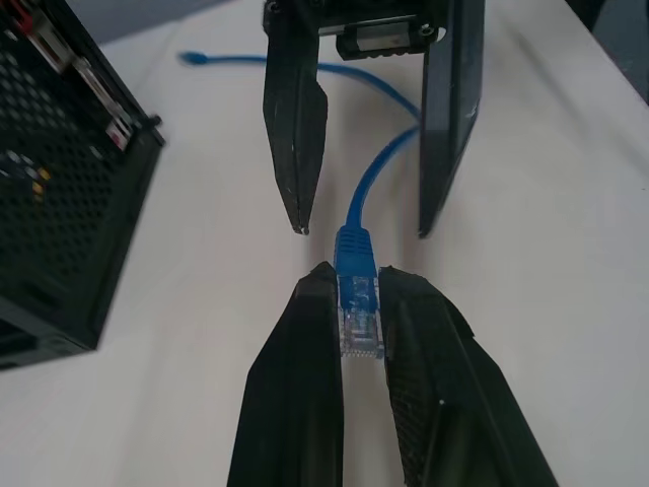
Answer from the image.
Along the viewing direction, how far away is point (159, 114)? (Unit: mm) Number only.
352
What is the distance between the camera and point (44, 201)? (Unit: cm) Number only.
19.6
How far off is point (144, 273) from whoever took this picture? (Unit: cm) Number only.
23.2
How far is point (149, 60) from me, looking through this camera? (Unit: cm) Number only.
44.0
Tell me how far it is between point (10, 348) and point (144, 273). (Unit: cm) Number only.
7.3
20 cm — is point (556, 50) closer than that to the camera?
no
